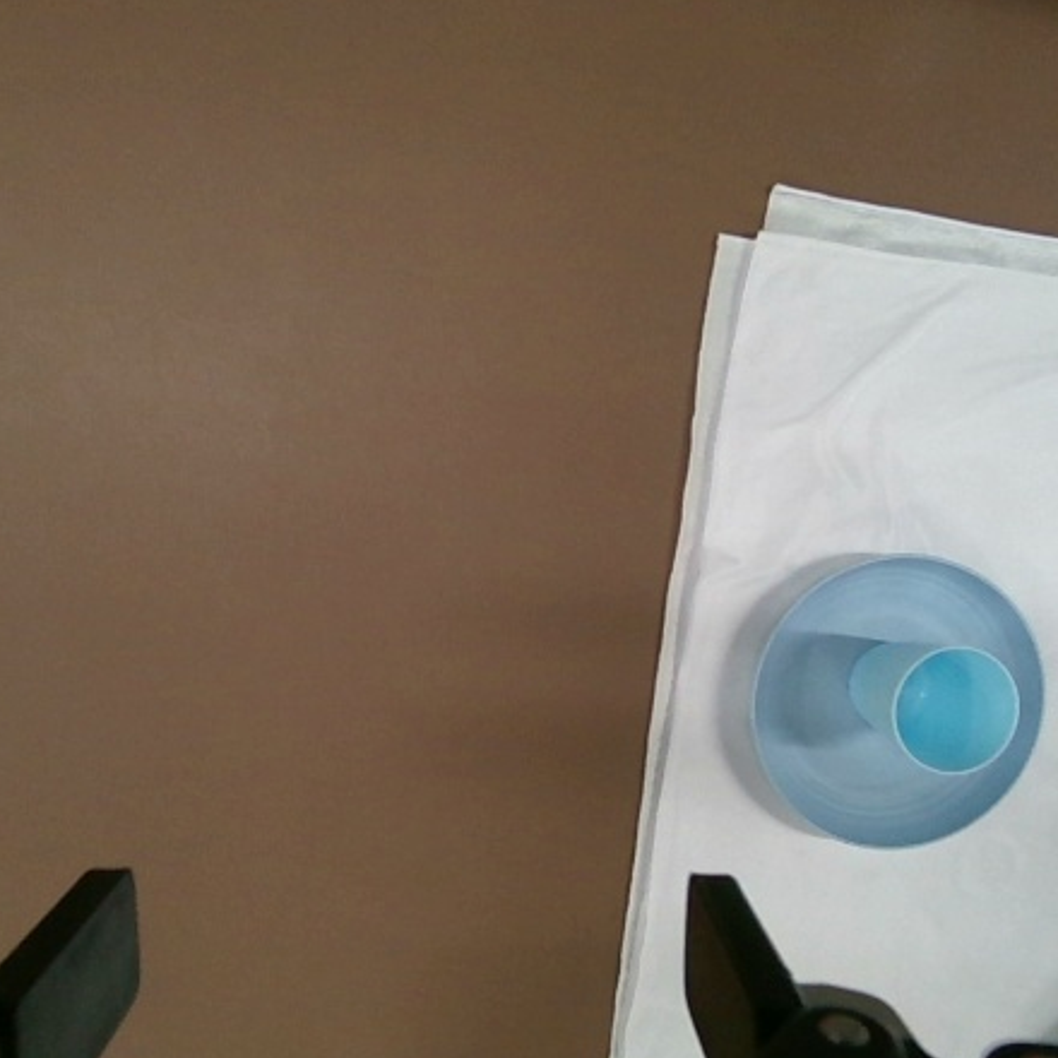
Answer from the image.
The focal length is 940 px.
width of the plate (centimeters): 19.8
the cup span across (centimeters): 10.0
